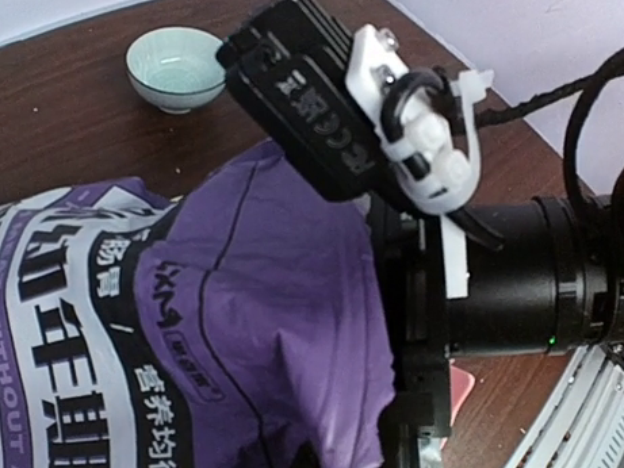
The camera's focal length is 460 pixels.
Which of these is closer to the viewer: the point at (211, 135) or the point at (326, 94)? The point at (326, 94)
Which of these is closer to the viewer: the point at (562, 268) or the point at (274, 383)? The point at (274, 383)
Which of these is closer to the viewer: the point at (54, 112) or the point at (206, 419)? The point at (206, 419)
